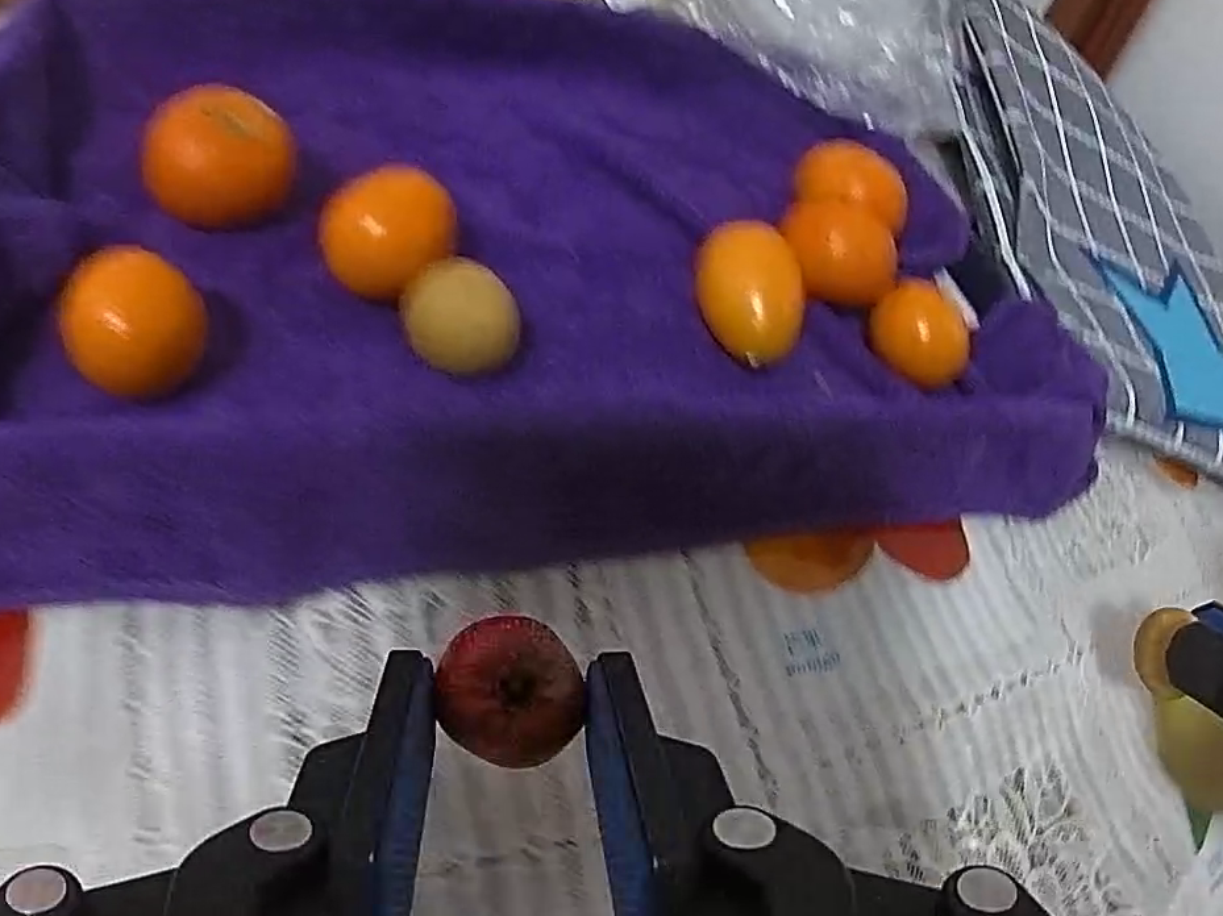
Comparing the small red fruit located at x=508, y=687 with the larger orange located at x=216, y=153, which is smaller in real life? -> The small red fruit.
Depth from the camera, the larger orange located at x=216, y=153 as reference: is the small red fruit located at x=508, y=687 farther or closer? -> Closer.
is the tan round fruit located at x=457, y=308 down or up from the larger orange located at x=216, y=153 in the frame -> Down.
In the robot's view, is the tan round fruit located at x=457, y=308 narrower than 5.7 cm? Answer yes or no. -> Yes.
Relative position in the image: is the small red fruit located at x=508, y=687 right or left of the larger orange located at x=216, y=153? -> Right.
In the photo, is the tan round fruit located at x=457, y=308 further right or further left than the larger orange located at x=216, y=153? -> Right.
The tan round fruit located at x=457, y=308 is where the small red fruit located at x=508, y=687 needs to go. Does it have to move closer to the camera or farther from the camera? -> Farther.
